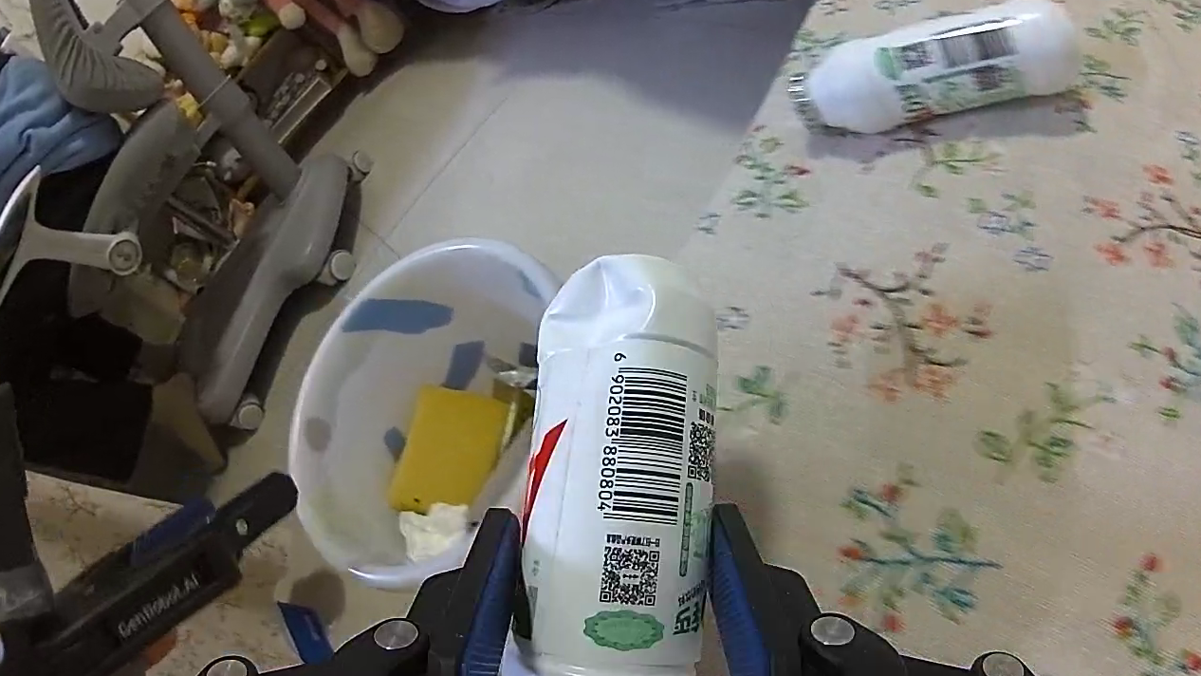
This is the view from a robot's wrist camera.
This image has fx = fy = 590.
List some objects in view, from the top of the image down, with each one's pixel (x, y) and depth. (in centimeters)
- white trash bin: [435, 315], 35.6 cm
- yellow sponge: [454, 439], 35.7 cm
- crumpled white tissue: [430, 535], 31.6 cm

